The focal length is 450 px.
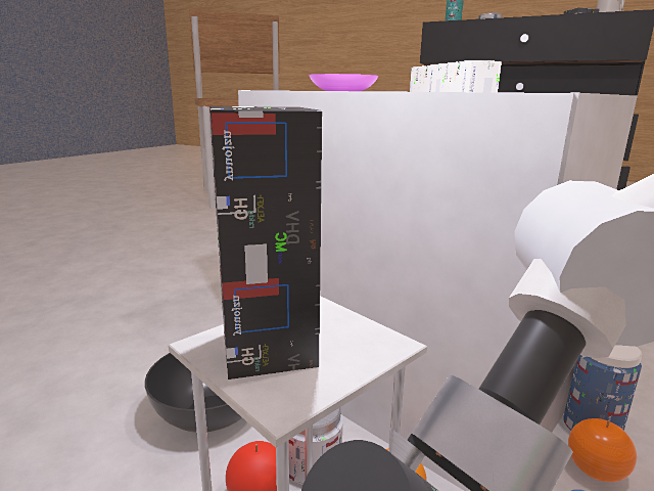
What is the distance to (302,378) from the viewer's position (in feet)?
1.100

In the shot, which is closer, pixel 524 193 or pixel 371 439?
pixel 524 193

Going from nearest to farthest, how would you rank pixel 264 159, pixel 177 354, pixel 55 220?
pixel 264 159
pixel 177 354
pixel 55 220

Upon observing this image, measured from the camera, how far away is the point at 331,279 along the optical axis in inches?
26.05

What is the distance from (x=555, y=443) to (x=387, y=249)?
329 millimetres

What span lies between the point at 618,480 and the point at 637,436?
142 mm

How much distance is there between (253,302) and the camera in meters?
0.318

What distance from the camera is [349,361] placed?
14.11 inches

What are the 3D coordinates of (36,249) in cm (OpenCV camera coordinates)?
(-93.6, 1.2, 144.1)

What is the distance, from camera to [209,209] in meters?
1.972

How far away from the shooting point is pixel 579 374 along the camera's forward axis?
65.8cm

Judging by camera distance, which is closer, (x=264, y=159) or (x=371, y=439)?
(x=264, y=159)

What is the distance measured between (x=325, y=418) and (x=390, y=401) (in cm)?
11.5

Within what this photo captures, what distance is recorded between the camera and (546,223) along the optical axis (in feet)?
1.148

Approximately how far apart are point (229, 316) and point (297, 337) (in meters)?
0.054

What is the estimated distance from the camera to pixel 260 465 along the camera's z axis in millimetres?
528

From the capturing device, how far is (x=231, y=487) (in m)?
0.527

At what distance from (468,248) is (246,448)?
36.0 centimetres

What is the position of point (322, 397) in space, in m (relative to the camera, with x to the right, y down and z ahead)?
(-0.003, 0.107, 0.315)

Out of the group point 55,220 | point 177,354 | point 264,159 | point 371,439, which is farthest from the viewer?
point 55,220

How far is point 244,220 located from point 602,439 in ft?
1.854

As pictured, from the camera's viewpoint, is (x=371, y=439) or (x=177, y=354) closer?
(x=177, y=354)

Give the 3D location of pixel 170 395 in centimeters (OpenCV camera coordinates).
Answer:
(-25.2, 24.0, 71.9)
